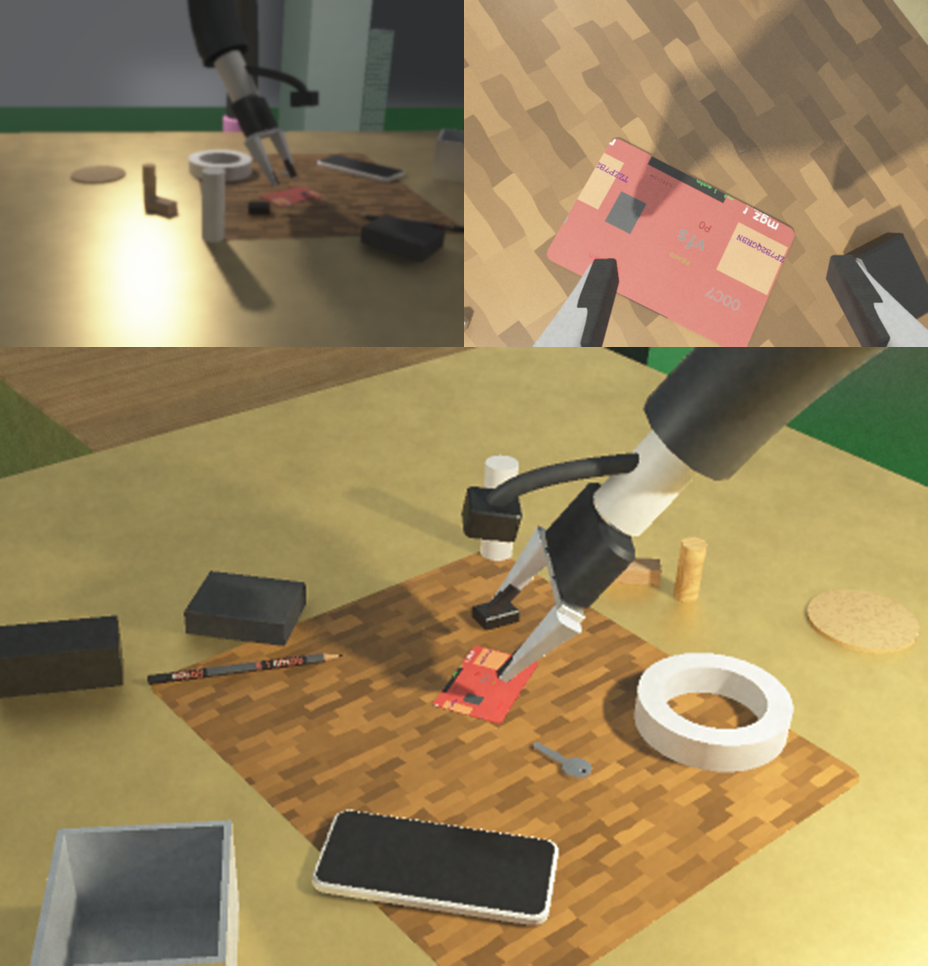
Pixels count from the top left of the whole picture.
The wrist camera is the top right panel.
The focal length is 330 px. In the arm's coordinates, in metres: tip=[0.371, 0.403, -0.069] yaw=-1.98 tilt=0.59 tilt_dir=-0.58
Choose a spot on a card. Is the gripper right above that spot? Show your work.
Card: pixel (675, 244)
Where the gripper would land: (710, 260)
Offset right in the image: about -0.014 m
Offset up in the image: about 0.007 m
Image right, in the arm's axes = (cos(yaw), sin(yaw)) = (cos(-1.98), sin(-1.98)) = (-0.398, -0.917)
Image up, in the arm's axes = (-sin(yaw), cos(yaw)) = (0.917, -0.398)
Move = offset right * image right + offset up * image up = -0.014 * (-0.398, -0.917) + 0.007 * (0.917, -0.398) = (0.012, 0.010) m
Target = tip + move = (0.371, 0.403) + (0.012, 0.010) = (0.383, 0.413) m
Length of the move = sqrt(0.012^2 + 0.010^2) = 0.016 m
Lined up (within 0.02 m)? 0.016 < 0.02, so yes
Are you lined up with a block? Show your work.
Block: pixel (895, 271)
Where the gripper would land: (710, 260)
Offset right in the image: about 0.072 m
Offset up in the image: about -0.005 m
Image right, in the arm's axes = (cos(yaw), sin(yaw)) = (cos(-1.98), sin(-1.98)) = (-0.398, -0.917)
Image up, in the arm's axes = (-sin(yaw), cos(yaw)) = (0.917, -0.398)
Move = offset right * image right + offset up * image up = 0.072 * (-0.398, -0.917) + (-0.005) * (0.917, -0.398) = (-0.033, -0.064) m
Target = tip + move = (0.371, 0.403) + (-0.033, -0.064) = (0.338, 0.339) m
Length of the move = sqrt((-0.033)^2 + (-0.064)^2) = 0.072 m
Lined up (within 0.02 m)? 0.072 >= 0.02, so no
